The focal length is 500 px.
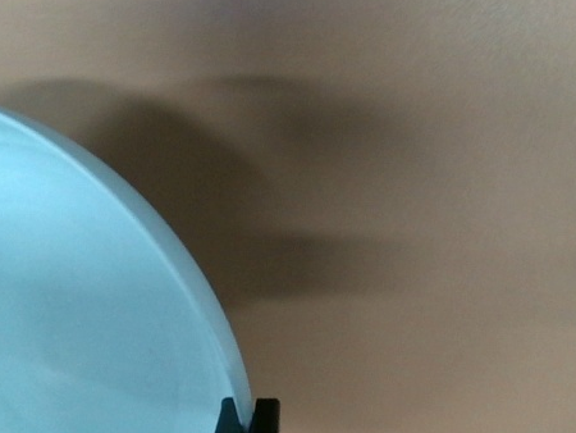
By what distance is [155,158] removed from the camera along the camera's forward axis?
9.15 inches

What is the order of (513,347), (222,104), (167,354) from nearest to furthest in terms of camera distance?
1. (167,354)
2. (222,104)
3. (513,347)

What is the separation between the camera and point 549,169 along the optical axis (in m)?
0.206

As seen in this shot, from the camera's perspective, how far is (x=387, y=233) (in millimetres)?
228

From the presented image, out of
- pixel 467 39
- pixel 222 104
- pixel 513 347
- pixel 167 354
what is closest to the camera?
pixel 167 354

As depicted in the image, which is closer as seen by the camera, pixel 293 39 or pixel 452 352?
pixel 293 39

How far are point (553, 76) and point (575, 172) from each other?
4.1 cm

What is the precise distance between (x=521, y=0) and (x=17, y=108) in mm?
220

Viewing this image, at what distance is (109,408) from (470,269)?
168mm

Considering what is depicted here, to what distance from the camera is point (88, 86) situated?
22.3 cm

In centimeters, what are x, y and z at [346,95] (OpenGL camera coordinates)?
(2.4, 5.0, -20.8)

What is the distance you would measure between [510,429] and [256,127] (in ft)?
0.685

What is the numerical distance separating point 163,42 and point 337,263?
12.5 cm

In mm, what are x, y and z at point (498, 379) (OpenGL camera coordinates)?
(108, -84, -250)

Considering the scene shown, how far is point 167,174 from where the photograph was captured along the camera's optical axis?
235 millimetres

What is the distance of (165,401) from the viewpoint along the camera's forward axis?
0.589 feet

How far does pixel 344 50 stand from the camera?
0.201 m

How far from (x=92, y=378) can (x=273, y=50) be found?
0.491ft

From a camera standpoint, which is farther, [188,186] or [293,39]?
[188,186]

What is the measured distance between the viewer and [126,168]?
0.237m

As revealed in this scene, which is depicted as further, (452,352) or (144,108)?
(452,352)

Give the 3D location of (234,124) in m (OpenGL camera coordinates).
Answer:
(-0.023, 0.040, -0.220)

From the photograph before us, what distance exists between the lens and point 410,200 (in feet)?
0.724
